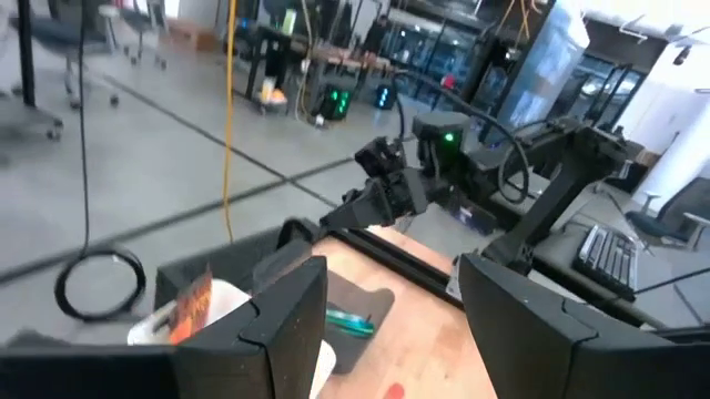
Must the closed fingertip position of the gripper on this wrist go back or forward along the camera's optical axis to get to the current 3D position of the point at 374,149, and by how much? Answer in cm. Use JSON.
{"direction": "forward", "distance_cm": 36.8}

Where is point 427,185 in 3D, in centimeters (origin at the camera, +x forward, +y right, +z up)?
(50.7, 9.8, 2.5)

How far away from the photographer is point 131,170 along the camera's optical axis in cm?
235.7

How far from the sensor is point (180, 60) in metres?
5.271

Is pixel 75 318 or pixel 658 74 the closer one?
pixel 75 318

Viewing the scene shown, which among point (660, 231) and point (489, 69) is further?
point (660, 231)

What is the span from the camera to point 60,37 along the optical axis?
255.6 centimetres

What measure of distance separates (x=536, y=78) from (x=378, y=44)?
13.353ft

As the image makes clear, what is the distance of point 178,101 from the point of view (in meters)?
3.775

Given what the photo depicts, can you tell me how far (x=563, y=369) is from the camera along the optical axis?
0.201 ft

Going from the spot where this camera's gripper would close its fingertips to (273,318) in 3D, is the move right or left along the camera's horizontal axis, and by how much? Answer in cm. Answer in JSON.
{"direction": "left", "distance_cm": 2.6}

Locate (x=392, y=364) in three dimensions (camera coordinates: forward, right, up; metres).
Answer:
(0.546, 0.052, -0.245)

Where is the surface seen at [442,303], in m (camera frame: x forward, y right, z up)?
(0.728, 0.171, -0.203)

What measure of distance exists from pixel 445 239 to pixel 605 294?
190.5 cm

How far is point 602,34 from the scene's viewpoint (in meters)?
4.253

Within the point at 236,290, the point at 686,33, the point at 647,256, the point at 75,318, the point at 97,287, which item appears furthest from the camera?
the point at 686,33

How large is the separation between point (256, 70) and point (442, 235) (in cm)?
318.1

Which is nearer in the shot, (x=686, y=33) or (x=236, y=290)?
(x=236, y=290)

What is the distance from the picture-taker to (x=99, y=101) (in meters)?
3.126

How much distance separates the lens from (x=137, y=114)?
10.366 feet

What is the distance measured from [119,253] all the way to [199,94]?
3339 millimetres

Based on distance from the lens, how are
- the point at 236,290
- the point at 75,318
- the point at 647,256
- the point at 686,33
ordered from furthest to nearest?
the point at 686,33 → the point at 75,318 → the point at 647,256 → the point at 236,290

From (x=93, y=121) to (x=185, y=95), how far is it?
4.408 feet

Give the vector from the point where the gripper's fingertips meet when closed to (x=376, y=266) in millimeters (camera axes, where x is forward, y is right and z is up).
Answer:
(657, 30, -116)

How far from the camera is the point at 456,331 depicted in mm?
662

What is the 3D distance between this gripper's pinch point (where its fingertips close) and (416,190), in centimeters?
32.4

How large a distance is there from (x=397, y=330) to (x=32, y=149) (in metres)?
2.656
